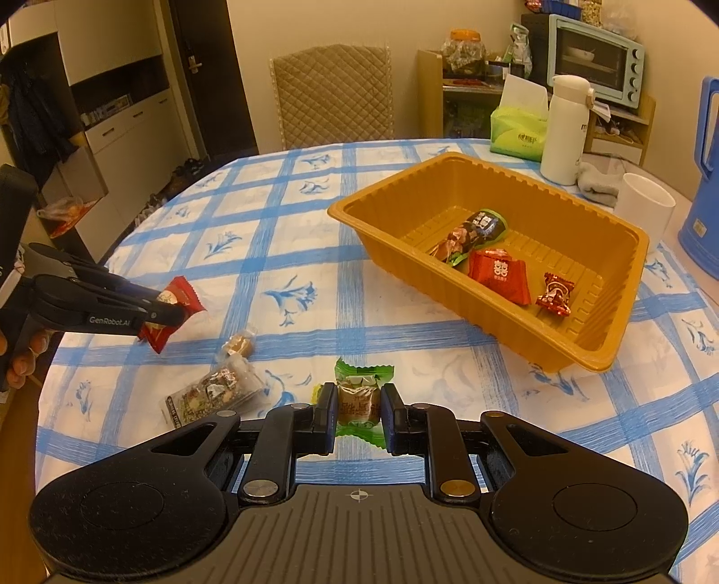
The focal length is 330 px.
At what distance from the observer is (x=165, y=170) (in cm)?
235.0

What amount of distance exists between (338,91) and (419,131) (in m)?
0.433

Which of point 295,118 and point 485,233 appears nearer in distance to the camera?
point 485,233

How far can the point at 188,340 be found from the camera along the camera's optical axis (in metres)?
0.303

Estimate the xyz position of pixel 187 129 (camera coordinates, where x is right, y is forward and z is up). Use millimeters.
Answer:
(-1613, 2525, 1703)

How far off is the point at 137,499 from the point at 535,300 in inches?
12.95

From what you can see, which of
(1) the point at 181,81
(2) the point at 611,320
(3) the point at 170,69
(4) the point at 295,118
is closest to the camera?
(2) the point at 611,320

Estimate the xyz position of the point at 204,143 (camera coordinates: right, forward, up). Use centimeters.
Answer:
(-153.2, 277.4, 165.4)

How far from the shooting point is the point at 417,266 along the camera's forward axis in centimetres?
27.7

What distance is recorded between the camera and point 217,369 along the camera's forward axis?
0.251 metres

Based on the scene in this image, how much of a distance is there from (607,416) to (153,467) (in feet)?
0.939

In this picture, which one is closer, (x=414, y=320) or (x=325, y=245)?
(x=414, y=320)

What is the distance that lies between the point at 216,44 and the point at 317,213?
9.867ft

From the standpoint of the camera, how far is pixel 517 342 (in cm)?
24.3

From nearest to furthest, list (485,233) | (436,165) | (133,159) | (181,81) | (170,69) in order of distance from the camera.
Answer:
1. (485,233)
2. (436,165)
3. (133,159)
4. (170,69)
5. (181,81)

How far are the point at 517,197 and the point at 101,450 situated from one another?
0.512 metres

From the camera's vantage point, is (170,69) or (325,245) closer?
(325,245)

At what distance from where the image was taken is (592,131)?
86.3 centimetres

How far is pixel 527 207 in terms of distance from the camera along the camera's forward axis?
1.129 ft

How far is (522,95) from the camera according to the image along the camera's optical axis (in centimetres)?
47.3

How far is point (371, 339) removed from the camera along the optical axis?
28.4 cm

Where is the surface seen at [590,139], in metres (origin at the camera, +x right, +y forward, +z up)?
(0.839, 0.886, 0.623)

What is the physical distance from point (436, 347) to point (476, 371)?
0.040 meters
